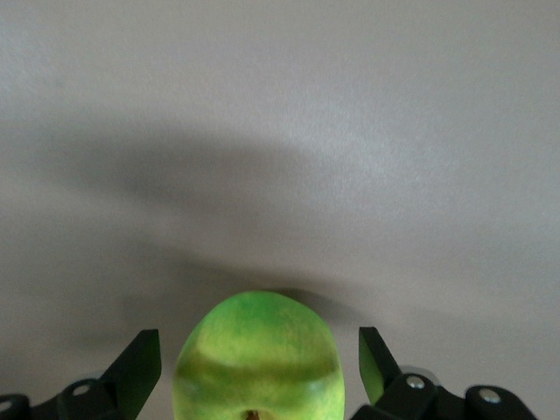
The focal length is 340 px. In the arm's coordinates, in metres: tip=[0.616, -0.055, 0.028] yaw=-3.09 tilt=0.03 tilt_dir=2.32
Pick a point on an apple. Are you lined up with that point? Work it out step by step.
Apple: pixel (256, 367)
Spot straight below the gripper: (259, 334)
Offset right in the picture: about -0.001 m
Offset up in the picture: about 0.001 m
Picture right, in the arm's axes = (cos(yaw), sin(yaw)) = (cos(-3.09), sin(-3.09)) = (-0.999, -0.052)
Picture up, in the arm's axes = (-sin(yaw), cos(yaw)) = (0.052, -0.999)
Move = offset right * picture right + offset up * picture up = -0.001 * (-0.999, -0.052) + 0.001 * (0.052, -0.999) = (0.001, -0.001) m
Target = tip + move = (0.616, -0.055) + (0.001, -0.001) = (0.617, -0.056) m
Distance to move = sqrt(0.001^2 + (-0.001)^2) = 0.001 m
Lined up (within 0.02 m)? 0.001 < 0.02, so yes
